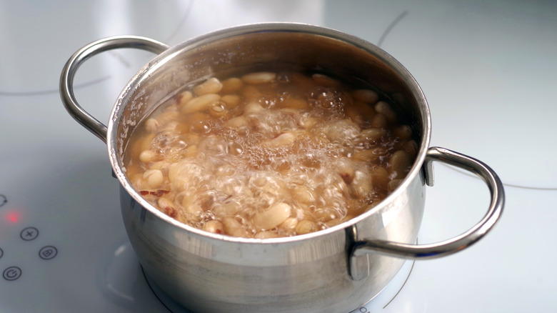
What is the longest measurement of the white bean @ 200,103, in centimetres? Format: JSON
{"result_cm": 2.2}
Give an estimate of the overall length of the pot handle @ 443,244. Give it in centimetres. Format: JSON
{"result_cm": 7.6}
how far between the pot handle @ 443,244 and the white bean @ 200,103
Give it in centimetres. Format: JSON
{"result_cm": 17.4}
